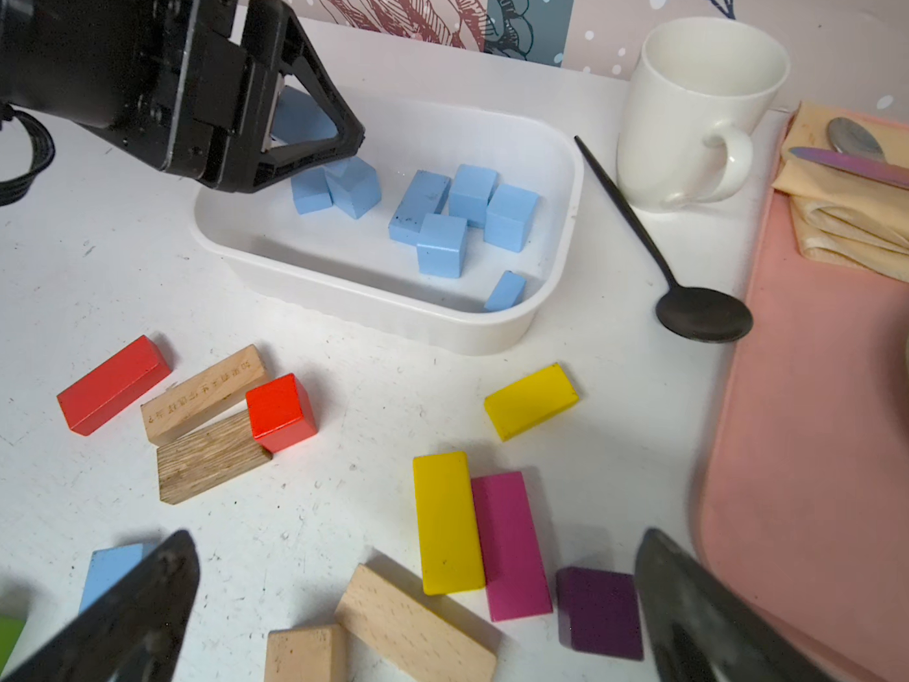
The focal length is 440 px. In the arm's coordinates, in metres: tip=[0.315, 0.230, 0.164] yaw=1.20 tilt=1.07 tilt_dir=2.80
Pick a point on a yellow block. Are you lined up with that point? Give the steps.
Yellow block: at (452, 570)
Where the gripper would land if lowered straight down: (435, 592)
Offset right in the picture ~ 0.008 m
Offset up in the picture ~ 0.007 m
Picture right, in the arm's axes = (cos(yaw), sin(yaw)) = (cos(1.20), sin(1.20)) = (0.362, 0.932)
Picture up, in the arm's axes = (-sin(yaw), cos(yaw)) = (-0.932, 0.362)
Move = offset right * picture right + offset up * picture up = 0.008 * (0.362, 0.932) + 0.007 * (-0.932, 0.362) = (-0.004, 0.010) m
Goal = tip + move = (0.315, 0.230) + (-0.004, 0.010) = (0.311, 0.240) m
Distance to move = sqrt((-0.004)**2 + 0.010**2) = 0.011 m
Lined up (within 0.02 m)? 0.011 < 0.02, so yes
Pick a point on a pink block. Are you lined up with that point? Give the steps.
Pink block: at (518, 592)
Where the gripper would land if lowered straight down: (435, 592)
Offset right in the picture ~ 0.038 m
Offset up in the picture ~ 0.001 m
Picture right, in the arm's axes = (cos(yaw), sin(yaw)) = (cos(1.20), sin(1.20)) = (0.362, 0.932)
Picture up, in the arm's axes = (-sin(yaw), cos(yaw)) = (-0.932, 0.362)
Move = offset right * picture right + offset up * picture up = 0.038 * (0.362, 0.932) + 0.001 * (-0.932, 0.362) = (0.013, 0.036) m
Goal = tip + move = (0.315, 0.230) + (0.013, 0.036) = (0.328, 0.266) m
Distance to move = sqrt(0.013**2 + 0.036**2) = 0.038 m
Lined up (within 0.02 m)? 0.038 >= 0.02, so no
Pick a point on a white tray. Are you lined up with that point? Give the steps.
White tray: at (435, 137)
Where the gripper would land if lowered straight down: (435, 592)
Offset right in the picture ~ 0.006 m
Offset up in the picture ~ 0.280 m
Picture right, in the arm's axes = (cos(yaw), sin(yaw)) = (cos(1.20), sin(1.20)) = (0.362, 0.932)
Picture up, in the arm's axes = (-sin(yaw), cos(yaw)) = (-0.932, 0.362)
Move = offset right * picture right + offset up * picture up = 0.006 * (0.362, 0.932) + 0.280 * (-0.932, 0.362) = (-0.259, 0.107) m
Goal = tip + move = (0.315, 0.230) + (-0.259, 0.107) = (0.056, 0.337) m
Distance to move = sqrt((-0.259)**2 + 0.107**2) = 0.280 m
Lined up (within 0.02 m)? 0.280 >= 0.02, so no
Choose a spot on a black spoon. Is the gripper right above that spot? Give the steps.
Black spoon: at (699, 313)
Where the gripper would land if lowered straight down: (435, 592)
Offset right in the picture ~ 0.165 m
Offset up in the picture ~ 0.136 m
Picture right, in the arm's axes = (cos(yaw), sin(yaw)) = (cos(1.20), sin(1.20)) = (0.362, 0.932)
Picture up, in the arm's axes = (-sin(yaw), cos(yaw)) = (-0.932, 0.362)
Move = offset right * picture right + offset up * picture up = 0.165 * (0.362, 0.932) + 0.136 * (-0.932, 0.362) = (-0.067, 0.203) m
Goal = tip + move = (0.315, 0.230) + (-0.067, 0.203) = (0.248, 0.433) m
Distance to move = sqrt((-0.067)**2 + 0.203**2) = 0.214 m
Lined up (within 0.02 m)? 0.214 >= 0.02, so no
